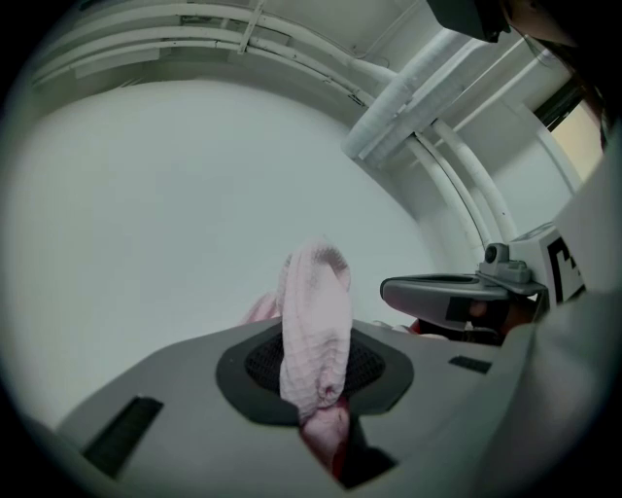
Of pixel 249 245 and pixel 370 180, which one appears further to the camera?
pixel 370 180

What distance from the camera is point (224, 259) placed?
287 mm

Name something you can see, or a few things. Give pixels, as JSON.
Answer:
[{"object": "cloth", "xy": [316, 321]}]

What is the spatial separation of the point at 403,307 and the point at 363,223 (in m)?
0.50

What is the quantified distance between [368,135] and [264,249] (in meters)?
0.83

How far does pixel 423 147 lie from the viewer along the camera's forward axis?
2.136ft

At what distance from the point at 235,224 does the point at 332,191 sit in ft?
1.27

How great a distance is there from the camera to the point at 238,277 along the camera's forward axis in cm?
28.7

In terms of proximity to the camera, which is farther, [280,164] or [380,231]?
[380,231]

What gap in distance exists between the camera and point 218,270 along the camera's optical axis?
0.27 meters

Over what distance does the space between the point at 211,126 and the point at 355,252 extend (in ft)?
2.33

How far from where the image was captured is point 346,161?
0.73m

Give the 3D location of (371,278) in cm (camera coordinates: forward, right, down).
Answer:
(47.0, 20.5, 10.5)

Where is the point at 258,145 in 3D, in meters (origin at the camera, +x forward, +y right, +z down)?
(0.464, -0.198, -0.382)

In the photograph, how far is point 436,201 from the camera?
80.5 cm

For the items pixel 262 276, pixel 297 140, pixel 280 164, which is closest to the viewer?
pixel 262 276

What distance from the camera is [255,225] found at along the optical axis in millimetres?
349

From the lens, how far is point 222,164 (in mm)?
364
